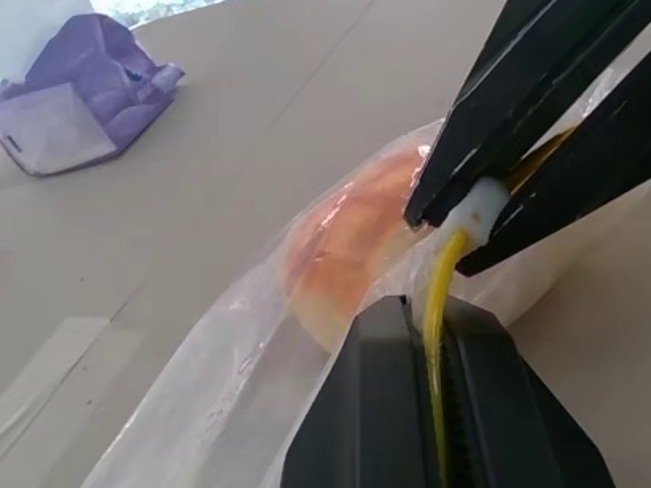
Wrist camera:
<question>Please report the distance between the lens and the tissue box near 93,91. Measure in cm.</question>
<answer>41 centimeters.</answer>
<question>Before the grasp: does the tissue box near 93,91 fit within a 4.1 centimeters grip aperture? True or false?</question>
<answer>False.</answer>
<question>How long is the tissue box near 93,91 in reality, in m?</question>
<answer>0.12 meters.</answer>
